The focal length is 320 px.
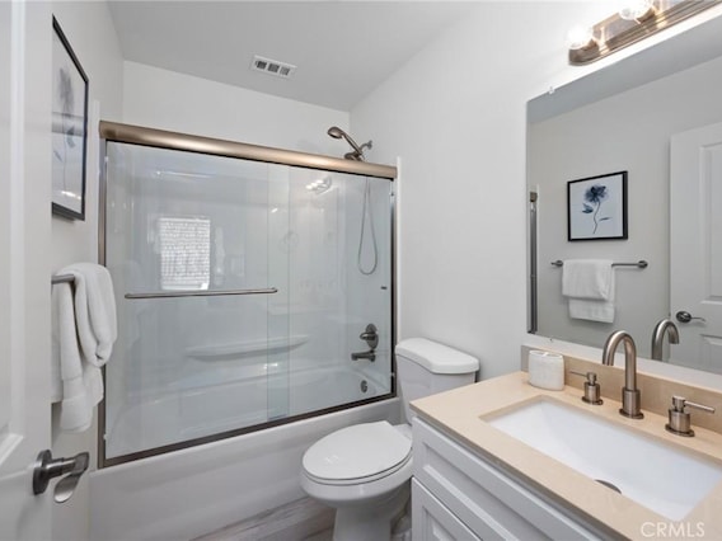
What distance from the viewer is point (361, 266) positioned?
7.29 feet

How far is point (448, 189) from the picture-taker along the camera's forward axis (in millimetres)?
1609

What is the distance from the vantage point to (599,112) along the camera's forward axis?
1.05 m

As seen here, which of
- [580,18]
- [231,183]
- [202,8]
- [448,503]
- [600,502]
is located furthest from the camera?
[231,183]

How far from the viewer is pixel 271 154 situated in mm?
1745

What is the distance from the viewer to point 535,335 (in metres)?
1.22

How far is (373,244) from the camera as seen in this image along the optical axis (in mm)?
2149

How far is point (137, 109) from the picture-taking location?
196cm

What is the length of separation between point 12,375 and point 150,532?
1439 millimetres

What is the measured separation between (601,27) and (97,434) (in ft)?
7.77

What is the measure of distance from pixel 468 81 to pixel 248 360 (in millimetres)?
1968

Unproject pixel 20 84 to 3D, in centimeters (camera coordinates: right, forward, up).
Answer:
(-46, 45, 25)

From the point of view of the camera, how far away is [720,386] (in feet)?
2.65

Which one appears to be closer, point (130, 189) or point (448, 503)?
point (448, 503)

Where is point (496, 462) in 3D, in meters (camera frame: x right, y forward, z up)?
(0.29, 0.69, -0.41)

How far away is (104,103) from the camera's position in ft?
4.91

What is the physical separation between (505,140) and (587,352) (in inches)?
34.2

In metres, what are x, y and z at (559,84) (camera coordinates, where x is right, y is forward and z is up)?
(0.71, 1.14, 0.66)

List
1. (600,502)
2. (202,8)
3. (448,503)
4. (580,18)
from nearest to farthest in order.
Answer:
(600,502) < (448,503) < (580,18) < (202,8)

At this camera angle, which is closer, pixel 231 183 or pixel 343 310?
pixel 231 183

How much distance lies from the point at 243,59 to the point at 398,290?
163cm

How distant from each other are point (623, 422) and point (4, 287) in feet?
4.17

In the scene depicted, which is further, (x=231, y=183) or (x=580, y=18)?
(x=231, y=183)
